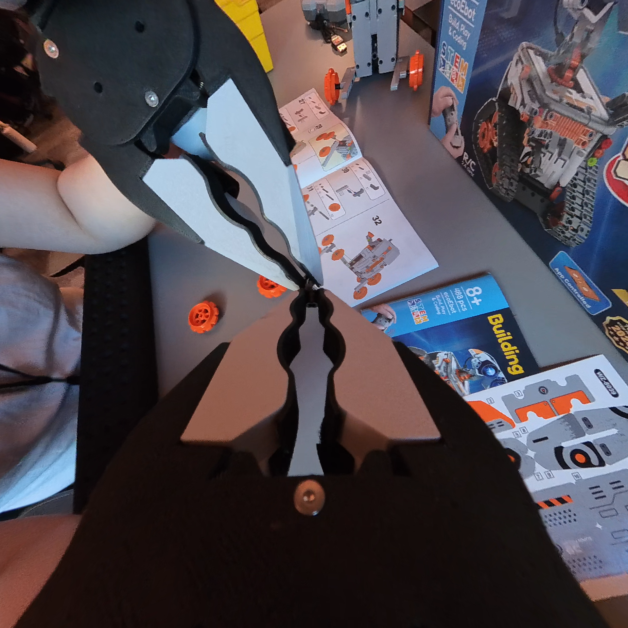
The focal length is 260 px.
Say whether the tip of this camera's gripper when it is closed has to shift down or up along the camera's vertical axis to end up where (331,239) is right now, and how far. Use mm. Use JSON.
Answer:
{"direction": "up", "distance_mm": 75}

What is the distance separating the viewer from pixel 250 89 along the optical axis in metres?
0.113

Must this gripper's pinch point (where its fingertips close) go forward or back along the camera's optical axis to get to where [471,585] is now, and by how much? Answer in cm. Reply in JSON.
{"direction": "back", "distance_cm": 11.3}

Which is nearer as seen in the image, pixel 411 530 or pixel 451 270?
pixel 411 530

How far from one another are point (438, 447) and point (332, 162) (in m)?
0.362

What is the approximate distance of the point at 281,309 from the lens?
115 mm

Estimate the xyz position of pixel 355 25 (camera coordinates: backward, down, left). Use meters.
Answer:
(-0.338, -0.370, -0.053)

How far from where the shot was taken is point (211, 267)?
352mm

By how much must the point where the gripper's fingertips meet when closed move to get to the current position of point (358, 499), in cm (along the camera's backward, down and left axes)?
(10.3, 4.8, -1.0)

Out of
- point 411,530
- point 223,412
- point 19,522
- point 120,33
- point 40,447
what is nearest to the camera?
point 411,530

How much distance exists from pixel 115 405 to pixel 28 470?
0.482 feet

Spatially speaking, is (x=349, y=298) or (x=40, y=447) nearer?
(x=349, y=298)

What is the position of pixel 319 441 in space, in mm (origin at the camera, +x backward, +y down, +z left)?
(-242, 116, -5)

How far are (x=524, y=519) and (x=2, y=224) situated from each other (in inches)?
19.00

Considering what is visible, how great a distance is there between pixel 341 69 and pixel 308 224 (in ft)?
1.449

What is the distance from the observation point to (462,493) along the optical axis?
5.4cm

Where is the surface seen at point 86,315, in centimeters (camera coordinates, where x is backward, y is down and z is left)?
(-35.6, 0.2, 30.7)

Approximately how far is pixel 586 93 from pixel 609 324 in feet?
0.516

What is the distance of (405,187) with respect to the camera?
0.309 metres

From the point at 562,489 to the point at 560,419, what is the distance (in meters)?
0.047

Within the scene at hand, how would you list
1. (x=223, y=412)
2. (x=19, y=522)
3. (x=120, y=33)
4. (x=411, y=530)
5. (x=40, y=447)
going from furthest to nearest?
(x=40, y=447)
(x=19, y=522)
(x=120, y=33)
(x=223, y=412)
(x=411, y=530)

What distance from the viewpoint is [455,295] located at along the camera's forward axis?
24.6cm

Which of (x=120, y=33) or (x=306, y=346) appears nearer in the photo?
(x=120, y=33)

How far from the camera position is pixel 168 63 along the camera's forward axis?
0.355 ft

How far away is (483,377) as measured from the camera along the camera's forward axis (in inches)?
8.69

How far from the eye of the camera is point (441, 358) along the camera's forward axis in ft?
0.768

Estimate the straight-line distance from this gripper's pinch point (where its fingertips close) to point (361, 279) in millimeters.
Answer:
144
